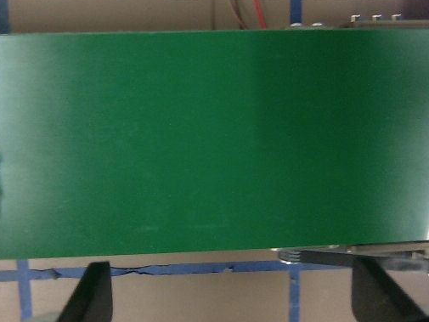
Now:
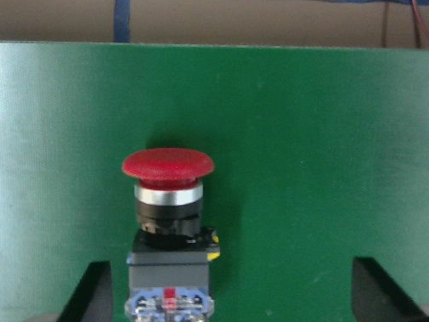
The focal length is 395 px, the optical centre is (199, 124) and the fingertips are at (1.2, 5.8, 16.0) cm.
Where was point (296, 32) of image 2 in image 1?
[139, 20]
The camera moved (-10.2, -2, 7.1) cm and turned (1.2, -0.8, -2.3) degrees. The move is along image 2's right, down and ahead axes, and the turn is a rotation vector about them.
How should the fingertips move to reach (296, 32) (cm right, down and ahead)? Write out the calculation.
Same point in image 1: (139, 20)
Lens distortion: small
Corrected for the turn = (139, 20) rotated by (-1.2, 0.8, 2.3) degrees = (149, 27)
Shift in x = 149 − 296 = -147 px
Pixels from centre = 149 − 199 = -50 px
Depth = (focal length × move right − pixels from centre × move ahead) / shift = (395 × (-10.2) − (-50) × 7.1) / (-147) = (-4029 − (-355)) / (-147) = -3674 / (-147) = 25.0 cm
Right of the camera = (x − centre x) × depth / focal length = (296 − 199) × 25.0 / 395 = 6.1 cm
Down from the camera = (y − centre y) × depth / focal length = (32 − 124) × 25.0 / 395 = -5.8 cm
Offset = (right, down, depth) − fingertips = (6.1, -5.8, 25.0) − (1.2, 5.8, 16.0) = (4.9, -11.6, 9.0) cm
Between the fingers? no
